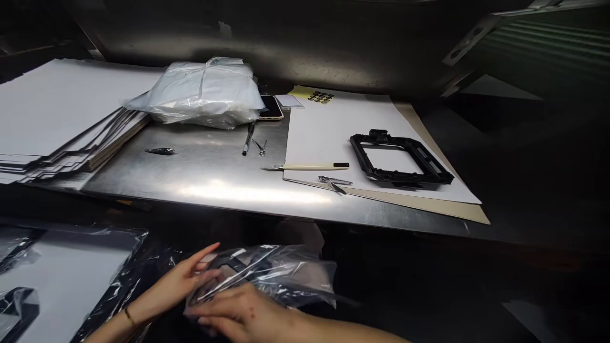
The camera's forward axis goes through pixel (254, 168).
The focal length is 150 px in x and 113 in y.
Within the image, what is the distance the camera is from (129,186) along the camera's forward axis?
24.2cm

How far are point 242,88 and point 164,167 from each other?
0.274 meters

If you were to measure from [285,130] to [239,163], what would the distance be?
0.524 feet

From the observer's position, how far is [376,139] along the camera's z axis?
1.046 feet

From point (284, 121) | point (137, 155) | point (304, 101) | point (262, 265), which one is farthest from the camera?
point (304, 101)

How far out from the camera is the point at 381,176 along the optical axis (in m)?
0.250

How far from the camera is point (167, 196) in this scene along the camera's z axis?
232 mm

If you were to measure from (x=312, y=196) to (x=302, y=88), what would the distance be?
49.5 cm

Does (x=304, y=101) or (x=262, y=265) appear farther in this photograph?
(x=304, y=101)

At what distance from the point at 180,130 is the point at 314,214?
0.366 meters

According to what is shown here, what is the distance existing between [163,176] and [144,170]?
0.130ft

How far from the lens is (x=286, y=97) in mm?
467

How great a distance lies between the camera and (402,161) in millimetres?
300

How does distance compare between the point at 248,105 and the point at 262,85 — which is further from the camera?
the point at 262,85

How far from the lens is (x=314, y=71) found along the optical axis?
47.7 cm

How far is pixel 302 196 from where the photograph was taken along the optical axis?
244 millimetres

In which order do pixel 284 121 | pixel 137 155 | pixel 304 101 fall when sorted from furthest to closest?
pixel 304 101
pixel 284 121
pixel 137 155

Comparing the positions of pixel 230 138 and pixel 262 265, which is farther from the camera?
pixel 230 138

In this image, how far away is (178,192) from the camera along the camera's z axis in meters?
0.238

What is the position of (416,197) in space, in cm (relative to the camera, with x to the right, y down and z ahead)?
(27.1, 6.5, 25.2)

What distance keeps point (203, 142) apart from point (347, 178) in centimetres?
29.7

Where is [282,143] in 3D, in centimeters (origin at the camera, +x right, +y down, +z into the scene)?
(6.0, -7.0, 32.4)

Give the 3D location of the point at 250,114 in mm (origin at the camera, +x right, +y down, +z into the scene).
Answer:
(-10, -158, 333)
